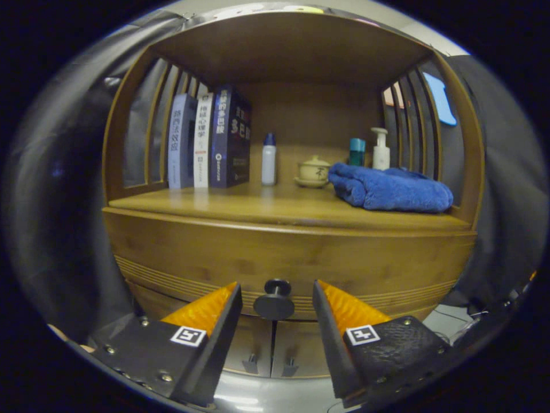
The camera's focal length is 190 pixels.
less depth (pixel [384, 142] vs pixel [245, 229]) = pixel [245, 229]
dist pixel [245, 229] to pixel [197, 293] (cm) = 12.3
point-to-point distance pixel [172, 268]–pixel [384, 142] (cm) = 51.3
estimated 3D distance, pixel [306, 256] to pixel [176, 200] (cm) = 18.9
pixel [176, 200] z distance from camera (cm) = 23.4
pixel [197, 293] camera range (cm) = 19.2
